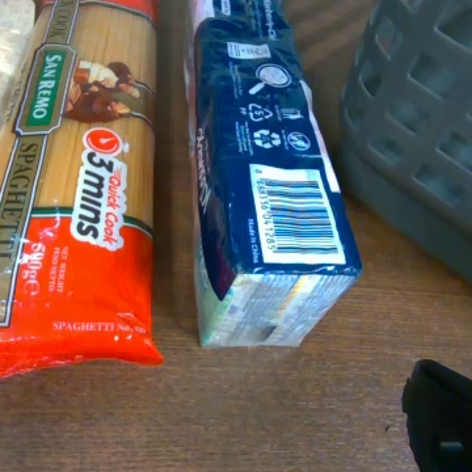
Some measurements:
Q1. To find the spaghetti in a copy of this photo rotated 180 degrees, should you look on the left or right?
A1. Right.

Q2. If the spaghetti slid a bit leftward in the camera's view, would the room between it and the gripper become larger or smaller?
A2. Larger.

